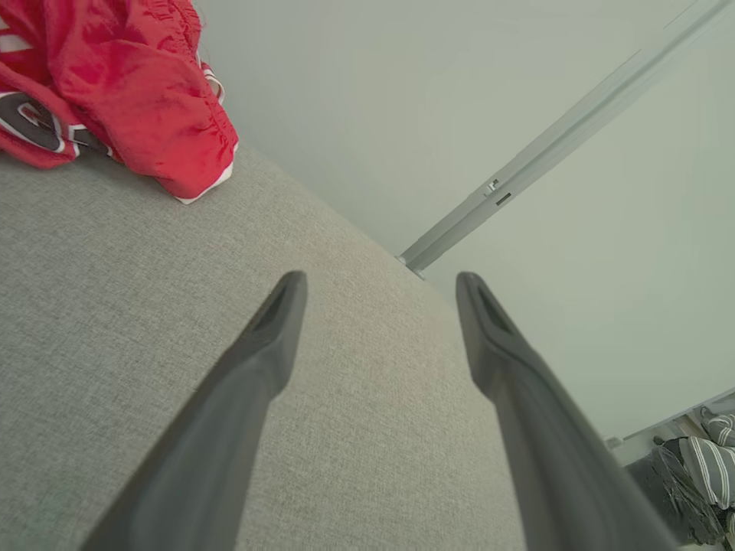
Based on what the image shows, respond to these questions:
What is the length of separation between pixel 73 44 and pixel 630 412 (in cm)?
146.6

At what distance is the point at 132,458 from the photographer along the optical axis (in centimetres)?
16.5

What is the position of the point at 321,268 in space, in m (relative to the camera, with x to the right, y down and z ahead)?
(-0.042, -0.006, 0.343)

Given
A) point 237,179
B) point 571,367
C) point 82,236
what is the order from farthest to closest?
point 571,367, point 237,179, point 82,236

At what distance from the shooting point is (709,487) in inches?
40.61

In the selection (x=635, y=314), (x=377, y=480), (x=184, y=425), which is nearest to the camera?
(x=184, y=425)

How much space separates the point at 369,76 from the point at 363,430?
1.882ft

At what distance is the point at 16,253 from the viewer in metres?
0.178

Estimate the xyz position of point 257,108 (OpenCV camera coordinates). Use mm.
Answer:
(-197, -301, 659)

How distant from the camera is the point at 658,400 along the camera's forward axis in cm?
110.1

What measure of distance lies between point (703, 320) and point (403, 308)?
3.130 ft

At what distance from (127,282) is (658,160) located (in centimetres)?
86.8

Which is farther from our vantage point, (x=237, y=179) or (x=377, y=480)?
(x=237, y=179)

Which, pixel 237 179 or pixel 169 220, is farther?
pixel 237 179

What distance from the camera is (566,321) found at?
936 millimetres

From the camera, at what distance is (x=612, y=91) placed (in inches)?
24.35

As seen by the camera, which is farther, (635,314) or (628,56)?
(635,314)

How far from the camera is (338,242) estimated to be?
1.314 ft

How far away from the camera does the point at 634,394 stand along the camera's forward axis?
1.091 metres

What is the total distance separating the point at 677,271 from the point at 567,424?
3.358 feet

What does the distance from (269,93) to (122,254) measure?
52.8cm

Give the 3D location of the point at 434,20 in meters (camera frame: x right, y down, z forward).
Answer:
(0.105, -0.402, 0.569)

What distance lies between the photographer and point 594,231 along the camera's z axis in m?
0.785
